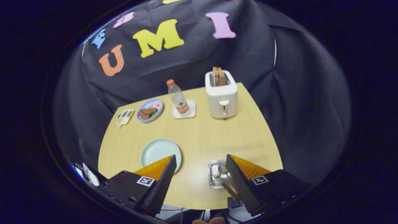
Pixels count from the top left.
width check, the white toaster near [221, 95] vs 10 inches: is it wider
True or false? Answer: False.
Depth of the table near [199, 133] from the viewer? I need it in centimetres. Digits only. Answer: 43.8
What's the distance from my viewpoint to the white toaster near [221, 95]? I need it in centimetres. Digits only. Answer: 35.1
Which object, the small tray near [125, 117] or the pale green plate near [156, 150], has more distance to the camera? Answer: small tray
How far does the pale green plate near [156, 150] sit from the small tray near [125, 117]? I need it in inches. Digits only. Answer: 17.6
